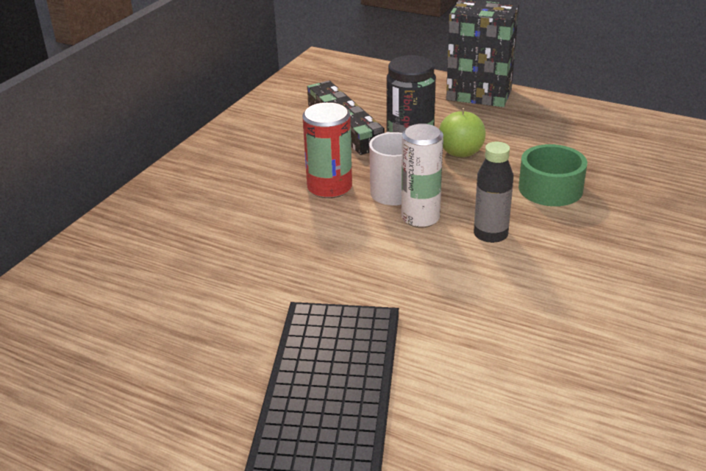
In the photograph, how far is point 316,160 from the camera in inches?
47.84

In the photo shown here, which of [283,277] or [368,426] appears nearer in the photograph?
[368,426]

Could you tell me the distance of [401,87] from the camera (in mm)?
1243

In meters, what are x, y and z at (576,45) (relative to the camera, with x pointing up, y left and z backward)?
(0.717, -0.842, -3.302)

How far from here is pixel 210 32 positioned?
1.540 meters

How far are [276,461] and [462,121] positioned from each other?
64.2cm

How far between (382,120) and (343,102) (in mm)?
73

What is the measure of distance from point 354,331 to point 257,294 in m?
0.150

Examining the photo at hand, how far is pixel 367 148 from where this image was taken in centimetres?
134.8

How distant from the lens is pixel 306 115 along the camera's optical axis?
119.8 centimetres

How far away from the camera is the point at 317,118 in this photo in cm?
119.2

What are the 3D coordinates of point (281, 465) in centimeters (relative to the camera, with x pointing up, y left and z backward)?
(-22.0, 6.9, -83.7)

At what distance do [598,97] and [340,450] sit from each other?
235.3cm

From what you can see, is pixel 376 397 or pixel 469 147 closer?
pixel 376 397

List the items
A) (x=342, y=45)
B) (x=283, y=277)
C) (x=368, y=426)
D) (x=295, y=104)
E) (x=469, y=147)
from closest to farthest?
(x=368, y=426), (x=283, y=277), (x=469, y=147), (x=295, y=104), (x=342, y=45)

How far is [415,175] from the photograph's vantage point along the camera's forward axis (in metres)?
1.136

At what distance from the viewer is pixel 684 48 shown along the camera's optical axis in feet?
10.661
